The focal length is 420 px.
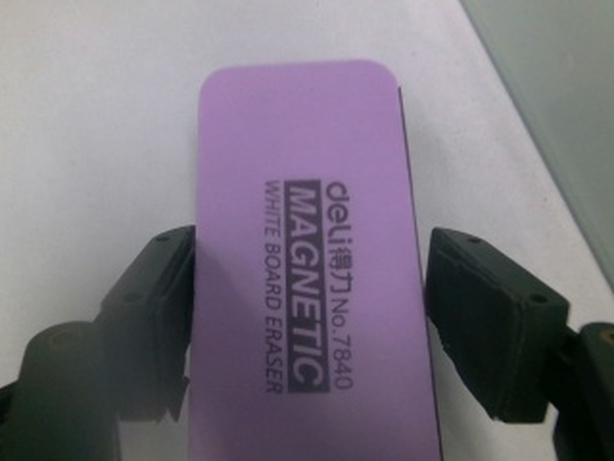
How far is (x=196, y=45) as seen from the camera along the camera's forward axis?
0.141m

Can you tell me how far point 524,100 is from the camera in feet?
0.429

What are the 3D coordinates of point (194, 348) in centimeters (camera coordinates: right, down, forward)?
(-2.1, 2.2, 7.6)

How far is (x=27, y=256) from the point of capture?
0.120 m

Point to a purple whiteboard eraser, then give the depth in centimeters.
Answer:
(306,279), 7.9 centimeters

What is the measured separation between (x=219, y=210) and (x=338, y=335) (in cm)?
3.3

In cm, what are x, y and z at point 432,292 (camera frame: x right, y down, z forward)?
(2.6, 1.3, 8.9)

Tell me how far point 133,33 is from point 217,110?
8.3 cm

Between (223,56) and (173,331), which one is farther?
(223,56)

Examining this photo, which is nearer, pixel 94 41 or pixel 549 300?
pixel 549 300

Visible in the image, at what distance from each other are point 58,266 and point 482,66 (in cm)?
14.7

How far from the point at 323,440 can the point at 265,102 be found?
66 millimetres

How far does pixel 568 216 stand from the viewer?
124 millimetres

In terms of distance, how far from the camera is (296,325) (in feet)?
0.251

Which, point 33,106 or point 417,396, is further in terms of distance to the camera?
point 33,106

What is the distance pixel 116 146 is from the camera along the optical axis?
130 mm

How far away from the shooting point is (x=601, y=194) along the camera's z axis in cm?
11.6

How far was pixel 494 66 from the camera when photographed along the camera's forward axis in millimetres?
138
